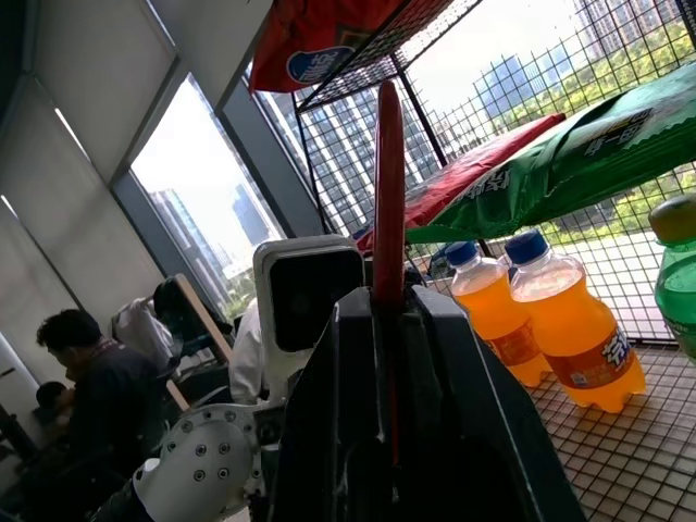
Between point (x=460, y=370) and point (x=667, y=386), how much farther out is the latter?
Around 10.8 in
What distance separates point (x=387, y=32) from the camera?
Around 12.0 in
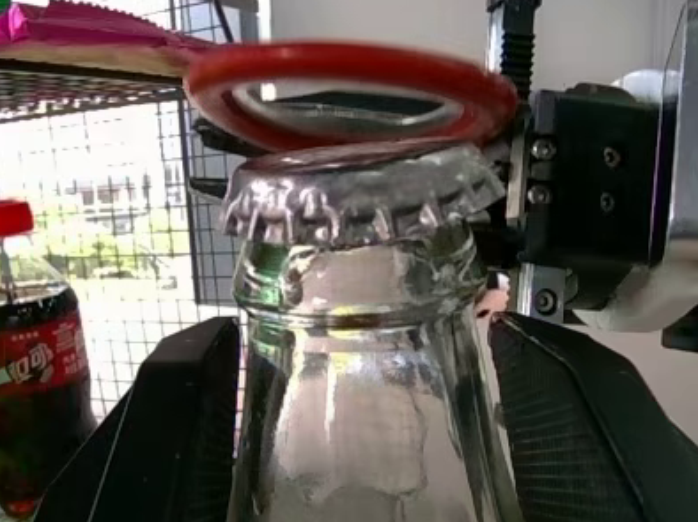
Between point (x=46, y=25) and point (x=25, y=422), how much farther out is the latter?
Around 5.6 in
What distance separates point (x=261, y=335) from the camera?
Around 3.5 in
